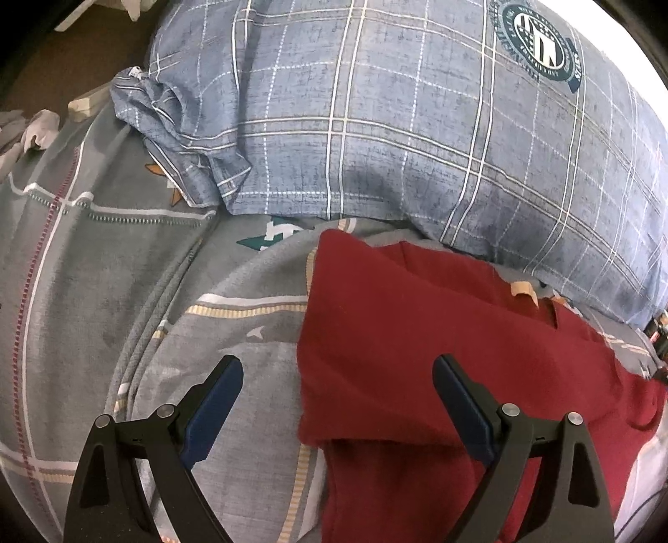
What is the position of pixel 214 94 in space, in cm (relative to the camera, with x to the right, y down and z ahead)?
(-13.9, -21.6, 21.2)

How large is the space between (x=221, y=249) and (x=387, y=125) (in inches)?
8.70

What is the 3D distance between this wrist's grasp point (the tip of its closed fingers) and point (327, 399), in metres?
0.026

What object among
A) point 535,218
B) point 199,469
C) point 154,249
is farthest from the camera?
point 535,218

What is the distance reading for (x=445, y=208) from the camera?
0.902 feet

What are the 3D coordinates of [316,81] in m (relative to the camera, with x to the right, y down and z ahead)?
(-0.022, -0.223, 0.222)

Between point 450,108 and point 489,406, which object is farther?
point 450,108

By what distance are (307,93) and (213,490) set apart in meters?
0.356

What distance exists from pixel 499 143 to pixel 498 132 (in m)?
0.014

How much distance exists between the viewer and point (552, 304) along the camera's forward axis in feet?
0.797

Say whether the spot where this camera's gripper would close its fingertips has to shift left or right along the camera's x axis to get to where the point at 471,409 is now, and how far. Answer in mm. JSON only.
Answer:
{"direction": "right", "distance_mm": 41}

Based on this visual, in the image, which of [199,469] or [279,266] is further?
[279,266]

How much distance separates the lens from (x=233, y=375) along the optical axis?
9.9 cm

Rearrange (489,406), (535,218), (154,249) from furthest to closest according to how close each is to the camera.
(535,218), (154,249), (489,406)

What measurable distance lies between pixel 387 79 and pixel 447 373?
0.284 metres

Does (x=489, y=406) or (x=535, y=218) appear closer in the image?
(x=489, y=406)

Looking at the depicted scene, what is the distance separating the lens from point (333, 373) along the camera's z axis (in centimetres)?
13.4

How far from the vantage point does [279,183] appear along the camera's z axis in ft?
0.954

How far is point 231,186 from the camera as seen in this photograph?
27.8 cm

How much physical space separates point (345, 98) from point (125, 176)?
246mm

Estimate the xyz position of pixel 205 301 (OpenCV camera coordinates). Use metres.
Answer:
(-0.100, 0.014, 0.180)

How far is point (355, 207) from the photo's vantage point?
29.4 cm

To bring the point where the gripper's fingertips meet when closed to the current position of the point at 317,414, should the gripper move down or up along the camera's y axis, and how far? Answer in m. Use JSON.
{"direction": "down", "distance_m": 0.031}

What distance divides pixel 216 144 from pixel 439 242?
0.936 ft

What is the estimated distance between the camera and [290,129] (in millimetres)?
248

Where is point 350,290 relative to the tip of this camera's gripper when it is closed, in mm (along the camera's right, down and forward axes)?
(9, -31, 36)

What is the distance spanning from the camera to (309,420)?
0.119 metres
